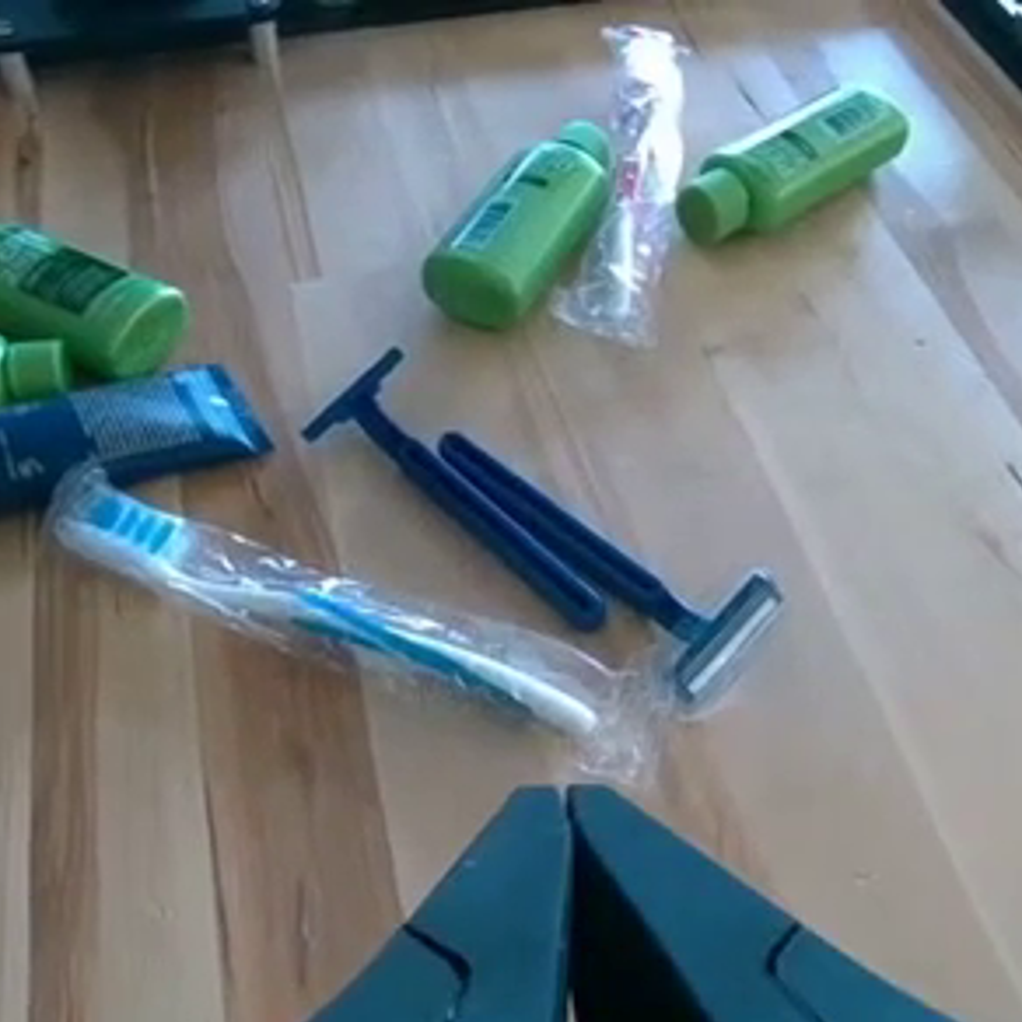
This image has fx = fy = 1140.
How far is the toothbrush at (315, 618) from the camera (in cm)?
32.4
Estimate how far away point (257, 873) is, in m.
0.28
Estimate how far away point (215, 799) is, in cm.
28.7
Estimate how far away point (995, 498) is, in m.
0.34
